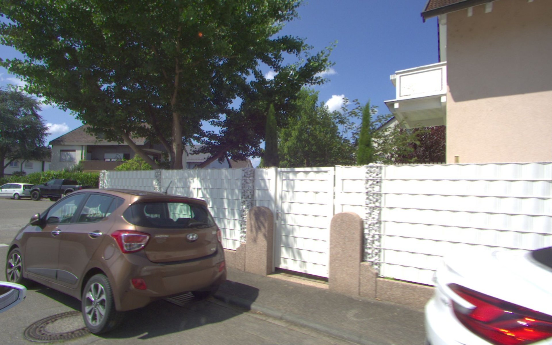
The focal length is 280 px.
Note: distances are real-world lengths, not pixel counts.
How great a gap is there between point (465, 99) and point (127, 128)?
8688 millimetres

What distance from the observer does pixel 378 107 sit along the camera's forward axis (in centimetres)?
619

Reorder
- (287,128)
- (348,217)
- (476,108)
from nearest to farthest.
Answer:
(348,217) → (476,108) → (287,128)

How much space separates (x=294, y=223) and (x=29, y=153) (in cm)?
4315

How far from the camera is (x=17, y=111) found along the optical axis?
35.5 meters

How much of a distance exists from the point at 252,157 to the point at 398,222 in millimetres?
7299

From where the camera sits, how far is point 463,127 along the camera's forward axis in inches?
234

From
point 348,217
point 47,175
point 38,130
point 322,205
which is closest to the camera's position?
point 348,217

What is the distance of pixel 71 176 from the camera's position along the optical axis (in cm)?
3048

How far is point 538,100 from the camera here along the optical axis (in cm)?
532

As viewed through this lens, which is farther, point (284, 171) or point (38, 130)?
point (38, 130)

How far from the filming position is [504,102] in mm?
5611

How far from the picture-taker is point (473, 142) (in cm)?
585

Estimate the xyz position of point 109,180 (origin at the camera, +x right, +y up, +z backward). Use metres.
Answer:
(-5.04, -0.07, -8.54)

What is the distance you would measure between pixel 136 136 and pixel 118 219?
24.4 feet

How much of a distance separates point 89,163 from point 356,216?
133 ft

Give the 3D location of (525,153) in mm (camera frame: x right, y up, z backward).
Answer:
(4754, 441, -5391)

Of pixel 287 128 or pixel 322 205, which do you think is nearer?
pixel 322 205

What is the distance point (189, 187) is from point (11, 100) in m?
45.1

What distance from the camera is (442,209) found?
388cm

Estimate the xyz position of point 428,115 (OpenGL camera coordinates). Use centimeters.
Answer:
(547, 215, -1013)

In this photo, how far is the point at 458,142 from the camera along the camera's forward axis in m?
6.00

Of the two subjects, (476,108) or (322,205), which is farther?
(476,108)
